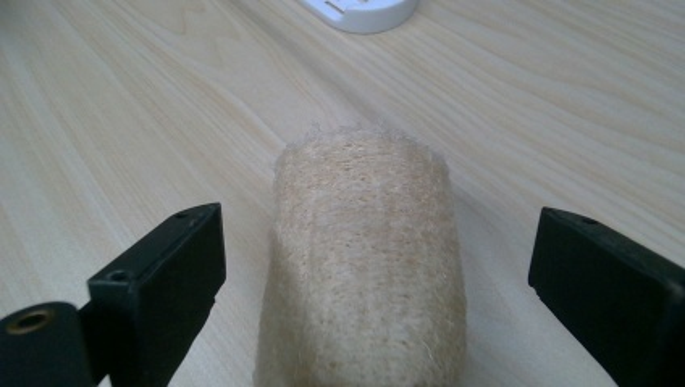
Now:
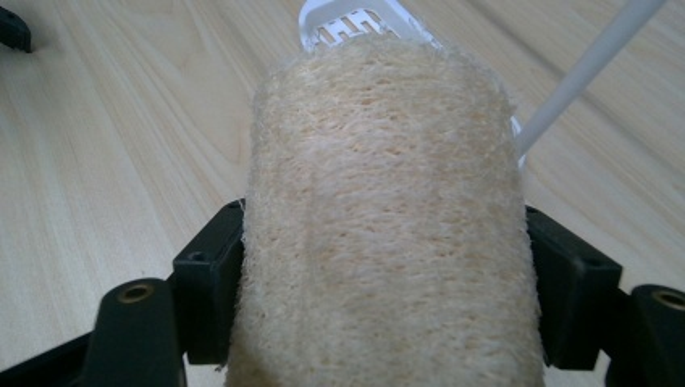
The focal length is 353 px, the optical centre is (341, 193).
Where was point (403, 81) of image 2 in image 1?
moved
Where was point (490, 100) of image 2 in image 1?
moved
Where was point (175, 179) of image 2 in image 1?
[129, 52]
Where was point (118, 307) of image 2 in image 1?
on the gripper
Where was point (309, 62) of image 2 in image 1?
moved
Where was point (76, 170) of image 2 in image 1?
[41, 60]
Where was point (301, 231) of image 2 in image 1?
moved
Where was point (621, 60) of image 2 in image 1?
out of view
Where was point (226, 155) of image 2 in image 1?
[172, 30]
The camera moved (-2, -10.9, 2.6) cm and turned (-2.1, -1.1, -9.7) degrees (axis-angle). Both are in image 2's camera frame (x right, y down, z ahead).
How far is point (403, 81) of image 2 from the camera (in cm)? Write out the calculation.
Match in image 1: it moved, so can't triangulate
Estimated depth: about 6.8 cm
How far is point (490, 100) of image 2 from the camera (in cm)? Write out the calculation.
Match in image 1: it moved, so can't triangulate
Estimated depth: about 7.4 cm
